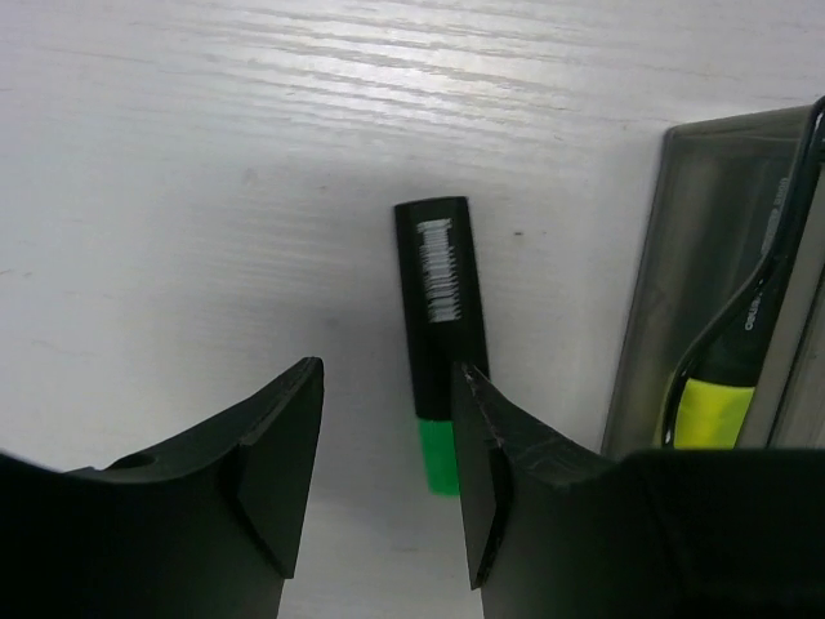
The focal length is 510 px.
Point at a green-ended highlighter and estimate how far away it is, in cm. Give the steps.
Pixel: (433, 232)
Edges: (409, 350), (484, 342)
Span in pixels = √((484 - 409)² + (350 - 342)²) = 75 px
True span ≈ 2.5 cm
Distance = focal length × true span / span in pixels = 510 × 2.5 / 75 = 17.0 cm
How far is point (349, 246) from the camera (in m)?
0.169
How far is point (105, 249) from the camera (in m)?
0.168
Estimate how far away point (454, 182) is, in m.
0.163
